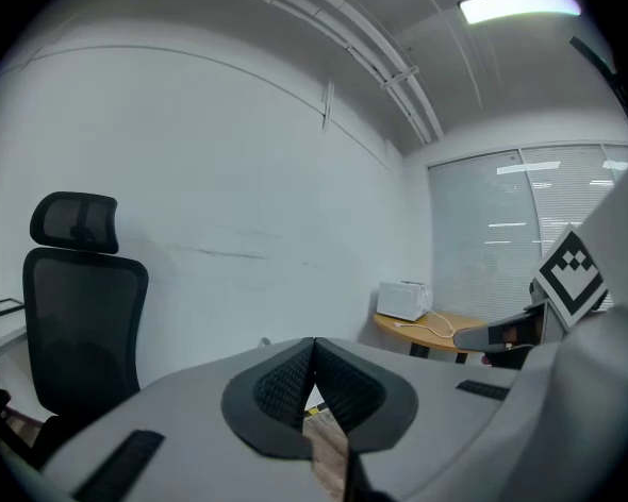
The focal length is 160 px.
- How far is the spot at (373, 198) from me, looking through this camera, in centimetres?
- 125.6 cm
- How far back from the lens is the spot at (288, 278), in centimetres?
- 76.7 cm
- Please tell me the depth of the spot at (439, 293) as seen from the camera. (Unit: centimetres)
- 130.4 cm
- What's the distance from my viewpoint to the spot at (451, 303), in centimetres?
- 118.9 cm
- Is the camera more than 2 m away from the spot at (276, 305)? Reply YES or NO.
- NO
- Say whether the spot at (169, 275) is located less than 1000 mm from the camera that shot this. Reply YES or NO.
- YES
